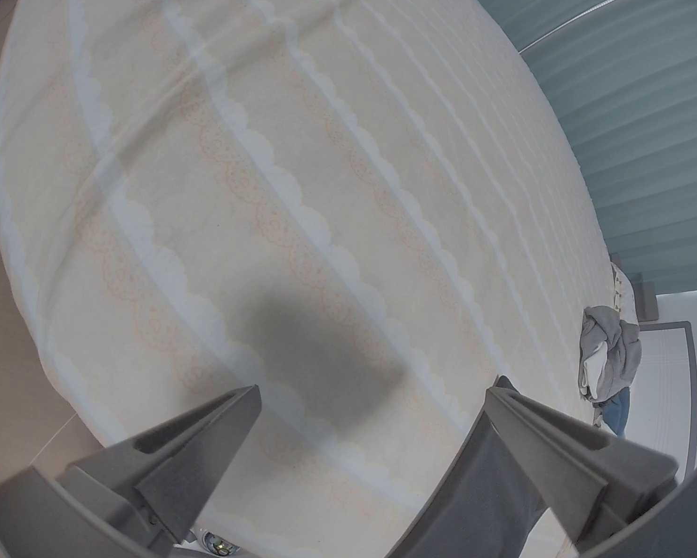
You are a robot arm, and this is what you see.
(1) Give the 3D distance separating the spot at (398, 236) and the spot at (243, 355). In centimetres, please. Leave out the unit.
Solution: 12.3
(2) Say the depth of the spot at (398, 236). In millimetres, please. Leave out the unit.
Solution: 169
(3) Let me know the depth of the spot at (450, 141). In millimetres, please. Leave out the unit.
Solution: 219
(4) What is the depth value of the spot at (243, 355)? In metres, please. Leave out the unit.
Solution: 0.114
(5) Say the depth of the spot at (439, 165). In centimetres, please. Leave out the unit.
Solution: 20.3
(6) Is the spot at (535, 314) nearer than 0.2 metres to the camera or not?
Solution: No
